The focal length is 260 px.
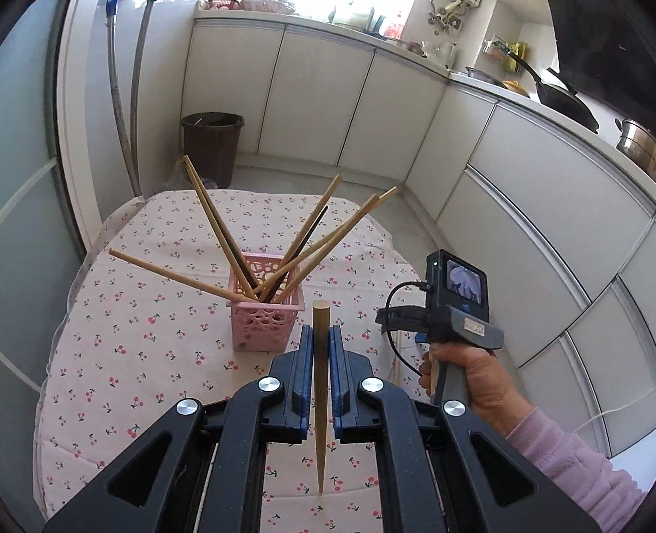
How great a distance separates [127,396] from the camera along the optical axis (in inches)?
8.20

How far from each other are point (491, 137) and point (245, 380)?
1.07 m

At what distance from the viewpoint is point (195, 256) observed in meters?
0.39

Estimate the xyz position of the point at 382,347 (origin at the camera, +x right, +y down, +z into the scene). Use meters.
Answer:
(0.079, 0.117, 0.367)

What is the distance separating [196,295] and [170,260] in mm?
87

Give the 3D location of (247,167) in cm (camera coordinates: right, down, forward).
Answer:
(-39.7, -48.9, 119.8)

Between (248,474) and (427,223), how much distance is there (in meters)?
1.32

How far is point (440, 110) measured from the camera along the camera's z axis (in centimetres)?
105.3

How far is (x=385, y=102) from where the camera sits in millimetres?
1045

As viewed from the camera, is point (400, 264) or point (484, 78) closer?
point (400, 264)

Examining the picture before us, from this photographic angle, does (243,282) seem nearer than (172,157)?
Yes

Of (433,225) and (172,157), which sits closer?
(172,157)

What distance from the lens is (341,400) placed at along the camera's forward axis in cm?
7.3

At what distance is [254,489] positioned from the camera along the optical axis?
0.04 meters

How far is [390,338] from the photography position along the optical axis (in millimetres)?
350

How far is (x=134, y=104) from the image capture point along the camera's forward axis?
40.6cm

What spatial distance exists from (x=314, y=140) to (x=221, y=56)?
60.6 cm

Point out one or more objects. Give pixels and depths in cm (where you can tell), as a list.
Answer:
- lilac sleeve (559,454)
- dark bin (214,144): 82.4 cm
- cherry-print cloth (152,353): 25.9 cm
- light wooden chopstick (321,387)
- pink perforated basket (264,319): 26.0 cm
